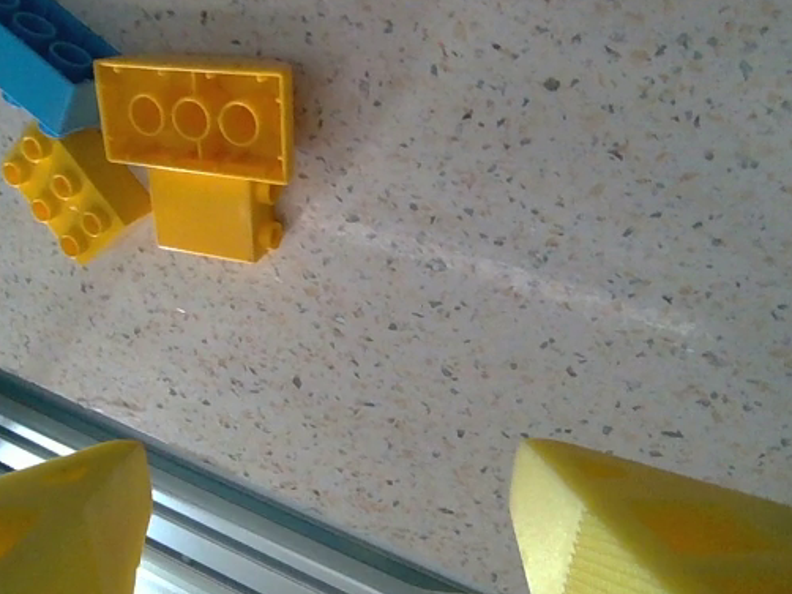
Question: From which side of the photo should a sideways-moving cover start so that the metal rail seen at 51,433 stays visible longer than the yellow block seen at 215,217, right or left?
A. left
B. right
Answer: B. right

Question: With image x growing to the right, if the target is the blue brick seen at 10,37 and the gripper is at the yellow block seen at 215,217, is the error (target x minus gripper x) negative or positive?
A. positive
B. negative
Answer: B. negative

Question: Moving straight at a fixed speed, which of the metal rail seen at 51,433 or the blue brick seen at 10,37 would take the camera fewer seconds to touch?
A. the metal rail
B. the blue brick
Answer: B. the blue brick

